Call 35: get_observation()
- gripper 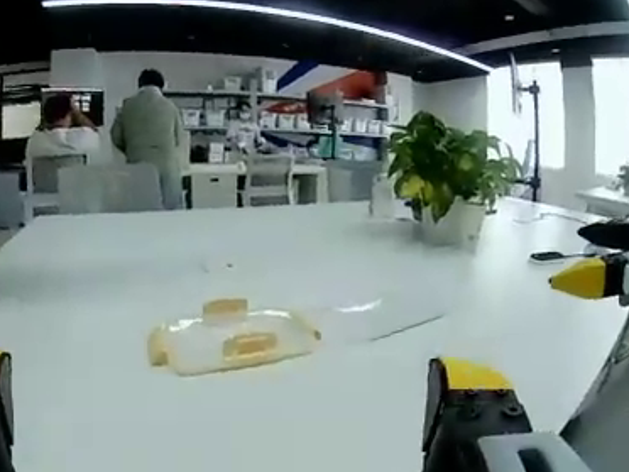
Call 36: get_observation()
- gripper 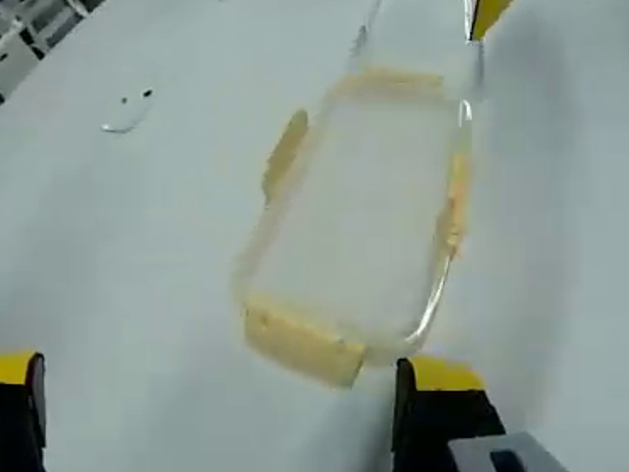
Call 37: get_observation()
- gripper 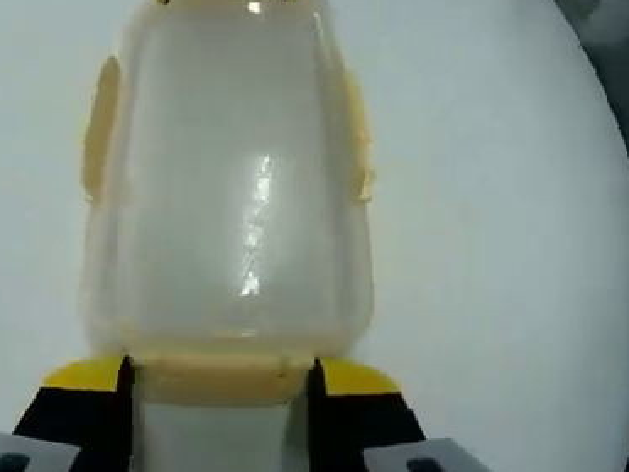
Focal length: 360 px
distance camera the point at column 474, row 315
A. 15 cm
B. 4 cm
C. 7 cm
A
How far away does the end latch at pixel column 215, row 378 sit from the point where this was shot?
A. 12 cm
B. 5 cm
A
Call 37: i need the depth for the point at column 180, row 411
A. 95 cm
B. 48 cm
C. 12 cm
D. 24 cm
C
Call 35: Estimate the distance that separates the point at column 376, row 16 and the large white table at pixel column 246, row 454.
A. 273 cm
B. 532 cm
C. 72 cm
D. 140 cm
B
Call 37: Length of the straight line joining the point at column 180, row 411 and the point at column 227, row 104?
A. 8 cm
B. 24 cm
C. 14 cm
C
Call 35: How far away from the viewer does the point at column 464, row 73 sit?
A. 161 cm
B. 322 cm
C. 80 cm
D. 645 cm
D
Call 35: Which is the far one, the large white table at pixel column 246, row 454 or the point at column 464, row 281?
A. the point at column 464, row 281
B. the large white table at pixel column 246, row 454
A
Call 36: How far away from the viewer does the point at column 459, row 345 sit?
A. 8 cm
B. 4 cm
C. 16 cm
C
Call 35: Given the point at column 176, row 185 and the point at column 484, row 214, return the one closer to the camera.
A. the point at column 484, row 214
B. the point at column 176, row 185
A
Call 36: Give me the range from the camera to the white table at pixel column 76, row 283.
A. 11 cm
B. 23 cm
B
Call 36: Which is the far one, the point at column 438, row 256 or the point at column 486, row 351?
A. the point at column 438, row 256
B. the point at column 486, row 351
A
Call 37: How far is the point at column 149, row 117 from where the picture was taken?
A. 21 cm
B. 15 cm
B
